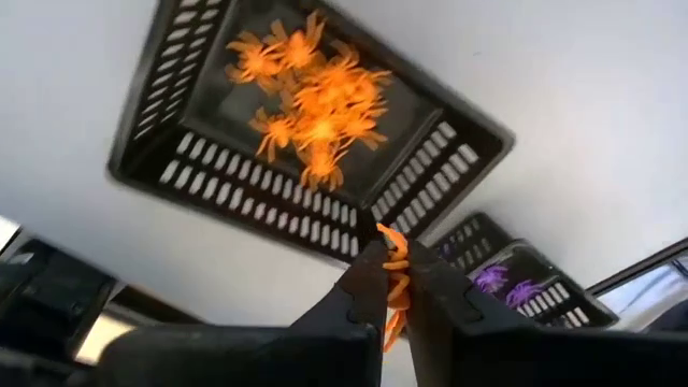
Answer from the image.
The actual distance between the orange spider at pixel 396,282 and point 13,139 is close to 230 mm.
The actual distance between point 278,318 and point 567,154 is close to 265 mm.
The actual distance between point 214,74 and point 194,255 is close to 136 mm.
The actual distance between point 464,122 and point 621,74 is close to 117 mm.
